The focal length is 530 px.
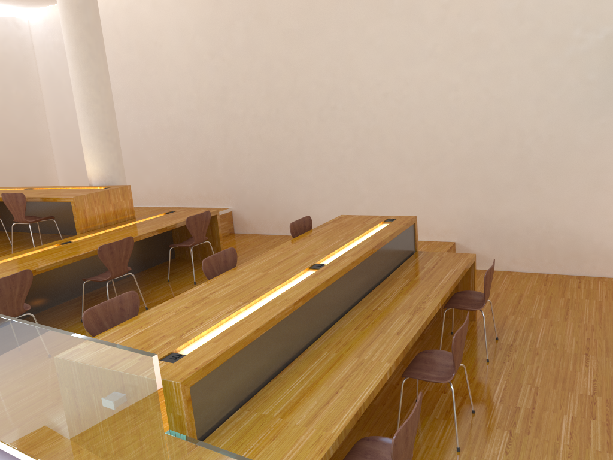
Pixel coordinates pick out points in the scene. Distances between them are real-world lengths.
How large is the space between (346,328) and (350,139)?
12.0 ft

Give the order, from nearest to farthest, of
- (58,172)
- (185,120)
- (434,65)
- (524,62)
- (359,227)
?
(359,227)
(524,62)
(434,65)
(185,120)
(58,172)

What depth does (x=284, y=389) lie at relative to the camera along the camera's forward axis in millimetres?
2615

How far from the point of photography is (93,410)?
2.30 meters

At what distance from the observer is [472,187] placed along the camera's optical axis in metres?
5.92

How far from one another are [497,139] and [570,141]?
0.70m

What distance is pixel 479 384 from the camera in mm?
3644

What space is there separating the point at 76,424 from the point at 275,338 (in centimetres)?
100

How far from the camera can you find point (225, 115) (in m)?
7.27

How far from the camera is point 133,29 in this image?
7.69m

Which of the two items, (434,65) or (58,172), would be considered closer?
(434,65)

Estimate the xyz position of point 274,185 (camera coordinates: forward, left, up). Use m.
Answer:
(7.16, 0.43, 0.59)

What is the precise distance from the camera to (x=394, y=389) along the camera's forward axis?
12.1ft

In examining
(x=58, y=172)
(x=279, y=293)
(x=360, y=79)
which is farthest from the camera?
(x=58, y=172)

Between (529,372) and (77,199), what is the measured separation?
14.4 ft

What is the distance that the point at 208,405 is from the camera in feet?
7.52

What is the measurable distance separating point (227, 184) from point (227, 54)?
1.76m

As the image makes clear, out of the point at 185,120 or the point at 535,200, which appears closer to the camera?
the point at 535,200

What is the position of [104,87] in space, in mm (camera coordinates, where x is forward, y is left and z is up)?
(6118, 2328, 1645)

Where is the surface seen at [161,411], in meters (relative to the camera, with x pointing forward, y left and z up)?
(2.07, 0.56, -0.71)

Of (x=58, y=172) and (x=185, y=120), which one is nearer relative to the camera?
(x=185, y=120)

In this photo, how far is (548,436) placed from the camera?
9.96 ft

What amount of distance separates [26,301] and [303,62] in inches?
160
